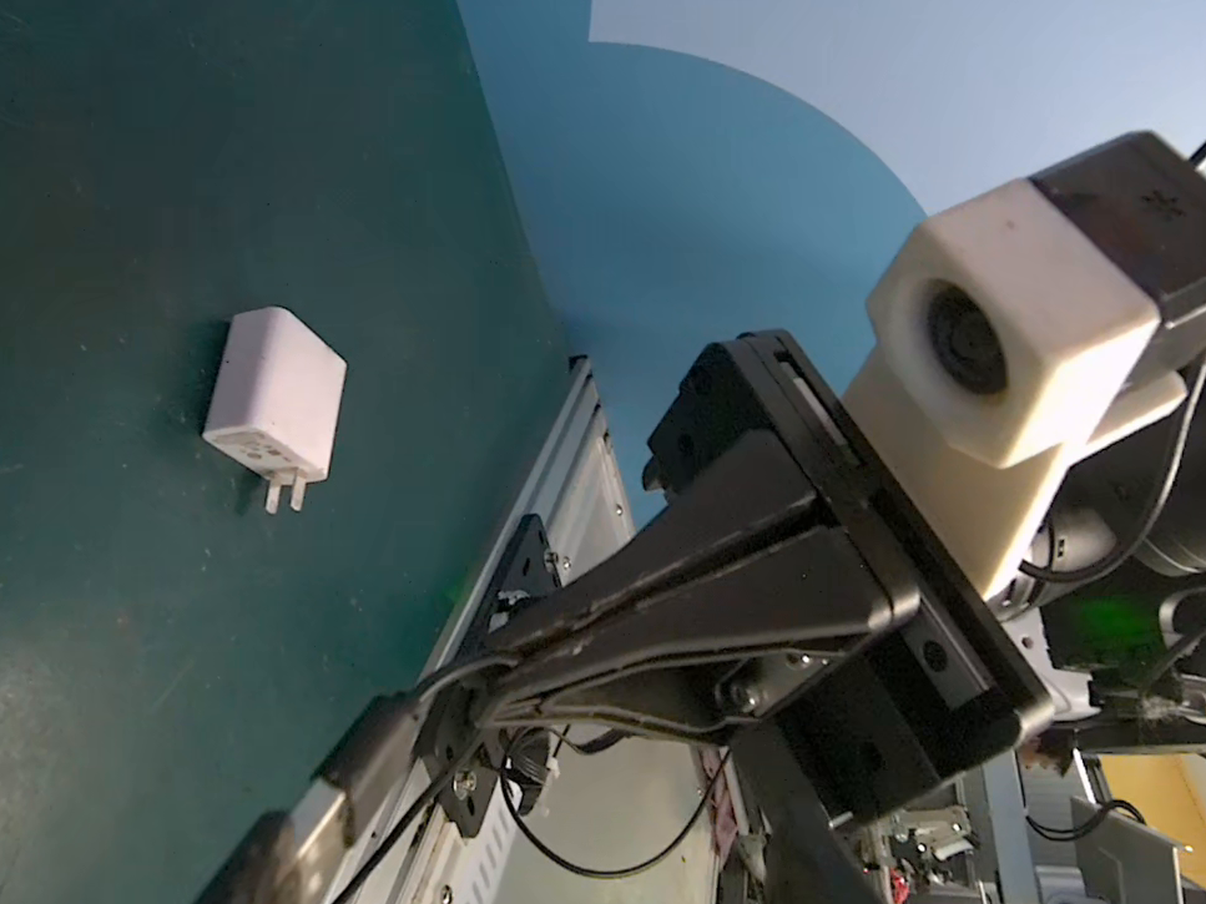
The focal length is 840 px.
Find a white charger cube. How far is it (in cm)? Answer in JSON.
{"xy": [267, 419], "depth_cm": 31.0}
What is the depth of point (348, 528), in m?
0.39
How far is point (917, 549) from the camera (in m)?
0.19
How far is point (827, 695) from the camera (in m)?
0.19
